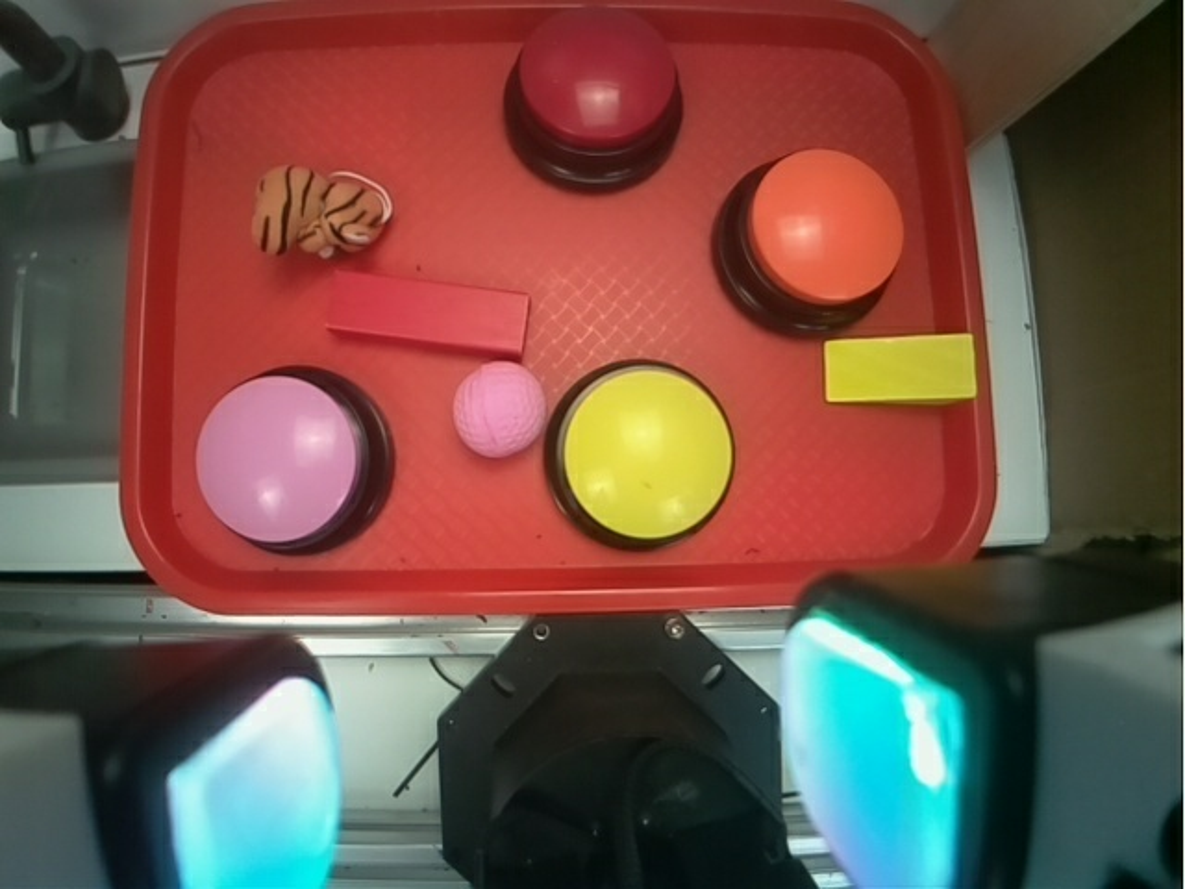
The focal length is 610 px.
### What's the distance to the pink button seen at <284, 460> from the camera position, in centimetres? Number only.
25.2

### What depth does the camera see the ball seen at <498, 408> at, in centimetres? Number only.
24.9

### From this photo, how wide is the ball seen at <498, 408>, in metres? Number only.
0.038

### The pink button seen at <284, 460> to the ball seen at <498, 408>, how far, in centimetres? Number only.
9.3

